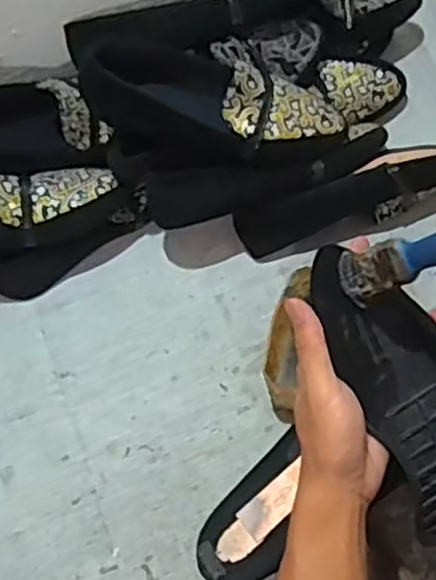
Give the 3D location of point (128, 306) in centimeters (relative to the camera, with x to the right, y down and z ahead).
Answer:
(-8.9, 2.0, 74.5)

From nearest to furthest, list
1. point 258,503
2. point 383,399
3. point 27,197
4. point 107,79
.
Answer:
point 383,399 < point 258,503 < point 107,79 < point 27,197

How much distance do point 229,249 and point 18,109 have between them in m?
0.23

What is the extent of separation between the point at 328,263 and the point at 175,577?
34.6 cm

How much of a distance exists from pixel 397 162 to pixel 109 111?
0.27m

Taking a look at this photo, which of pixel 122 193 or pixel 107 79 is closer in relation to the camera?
pixel 107 79

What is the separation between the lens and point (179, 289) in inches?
29.27

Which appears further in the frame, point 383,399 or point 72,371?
point 72,371

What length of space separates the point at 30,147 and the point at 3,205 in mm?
62

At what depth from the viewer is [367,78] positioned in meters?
0.75

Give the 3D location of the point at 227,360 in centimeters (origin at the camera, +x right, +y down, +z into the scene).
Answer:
(1.0, 7.1, 69.8)

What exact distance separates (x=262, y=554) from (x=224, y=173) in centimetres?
36.6

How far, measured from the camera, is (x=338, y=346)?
1.375ft

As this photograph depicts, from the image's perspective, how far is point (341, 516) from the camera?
1.279 feet

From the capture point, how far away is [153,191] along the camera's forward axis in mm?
693

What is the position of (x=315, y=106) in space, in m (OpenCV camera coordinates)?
(0.095, -0.171, 0.685)

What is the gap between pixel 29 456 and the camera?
686 mm

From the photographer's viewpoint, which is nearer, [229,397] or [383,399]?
[383,399]

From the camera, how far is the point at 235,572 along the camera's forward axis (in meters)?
0.46

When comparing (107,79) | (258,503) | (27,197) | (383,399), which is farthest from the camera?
(27,197)

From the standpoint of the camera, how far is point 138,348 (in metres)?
0.72

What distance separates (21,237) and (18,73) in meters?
0.18

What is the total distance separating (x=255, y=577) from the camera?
18.17 inches
